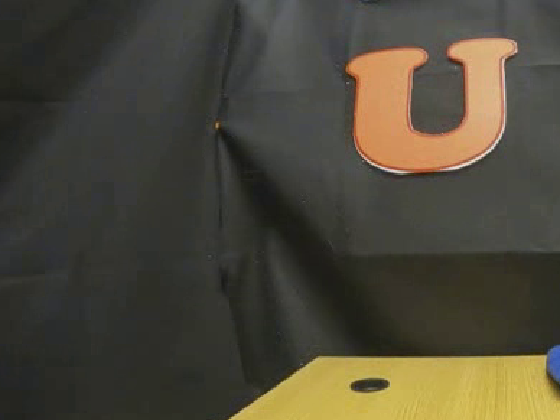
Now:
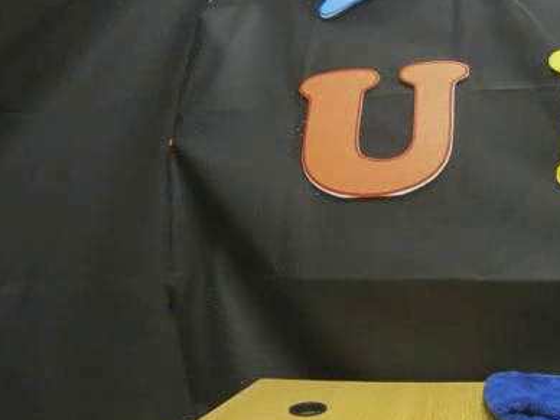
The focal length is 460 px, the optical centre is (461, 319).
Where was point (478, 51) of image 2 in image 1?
[524, 28]
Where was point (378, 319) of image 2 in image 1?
[438, 295]
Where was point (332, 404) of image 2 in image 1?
[394, 380]
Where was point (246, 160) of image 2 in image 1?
[295, 141]
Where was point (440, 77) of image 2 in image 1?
[489, 53]
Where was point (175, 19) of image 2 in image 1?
[210, 6]
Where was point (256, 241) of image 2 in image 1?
[310, 220]
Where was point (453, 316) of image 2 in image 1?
[514, 291]
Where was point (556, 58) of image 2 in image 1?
out of view
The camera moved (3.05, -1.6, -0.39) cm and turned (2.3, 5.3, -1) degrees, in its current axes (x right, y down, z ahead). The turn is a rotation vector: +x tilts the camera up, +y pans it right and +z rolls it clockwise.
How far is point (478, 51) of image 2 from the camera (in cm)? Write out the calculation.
Same point in image 1: (524, 28)
Lens distortion: too large to triangulate
Depth by eye ≈ 71.0 cm
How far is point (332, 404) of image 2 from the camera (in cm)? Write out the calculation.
Same point in image 1: (394, 380)
Lens distortion: too large to triangulate
Depth by eye ≈ 65.1 cm
